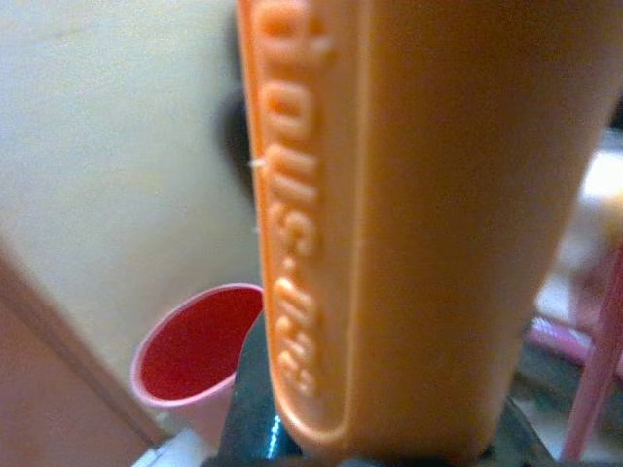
Q1. What depth would a depth sensor at the camera report for the handle located at (419, 213)? No need to be exact.
A1. 46 mm

Q2. Q: distance between the handle located at (419, 213) and pixel (332, 259)? No need to be exact.
A2. 13 mm

Q3. In terms of distance from the camera, by what margin does pixel (67, 71) exceed pixel (606, 113)? No need to be exact.
A3. 585 mm

Q4. Tell me how far into the scene pixel (498, 68) sits, measured from the camera. No need to be exact.
A4. 40 mm

